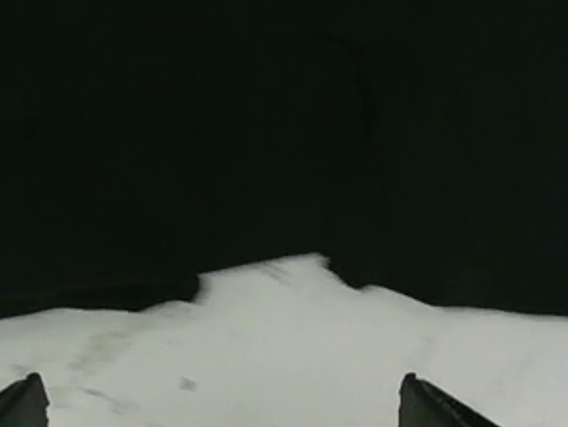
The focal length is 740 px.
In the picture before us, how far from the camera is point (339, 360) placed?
0.317m

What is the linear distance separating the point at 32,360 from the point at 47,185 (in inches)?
2.68

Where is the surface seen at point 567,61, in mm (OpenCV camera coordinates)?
(107, -57, 295)

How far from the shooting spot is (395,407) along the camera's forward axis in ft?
1.119

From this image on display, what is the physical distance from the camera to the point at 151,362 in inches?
10.83

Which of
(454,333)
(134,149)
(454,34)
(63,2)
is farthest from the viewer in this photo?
(454,333)

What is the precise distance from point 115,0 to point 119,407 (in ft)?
0.485

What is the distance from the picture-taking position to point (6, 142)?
0.719 ft

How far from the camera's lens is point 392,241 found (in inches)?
10.88

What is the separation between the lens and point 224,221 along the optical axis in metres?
0.259

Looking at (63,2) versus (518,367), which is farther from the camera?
(518,367)

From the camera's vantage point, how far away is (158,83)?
0.234 metres

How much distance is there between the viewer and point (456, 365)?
34.9cm

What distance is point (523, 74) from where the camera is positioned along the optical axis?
0.287 metres

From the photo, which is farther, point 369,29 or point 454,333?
point 454,333

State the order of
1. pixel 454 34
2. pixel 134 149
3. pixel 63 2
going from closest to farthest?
pixel 63 2
pixel 134 149
pixel 454 34

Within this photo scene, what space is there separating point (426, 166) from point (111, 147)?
0.111 metres

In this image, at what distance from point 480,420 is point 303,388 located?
197mm

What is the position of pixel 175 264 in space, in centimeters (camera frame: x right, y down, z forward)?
(-3.8, 1.8, 25.6)

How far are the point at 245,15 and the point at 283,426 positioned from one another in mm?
173

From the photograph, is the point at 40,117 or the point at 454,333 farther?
the point at 454,333

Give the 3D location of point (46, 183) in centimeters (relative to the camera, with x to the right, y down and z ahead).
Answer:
(-7.4, -0.9, 22.7)

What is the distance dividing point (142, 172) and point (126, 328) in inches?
2.46
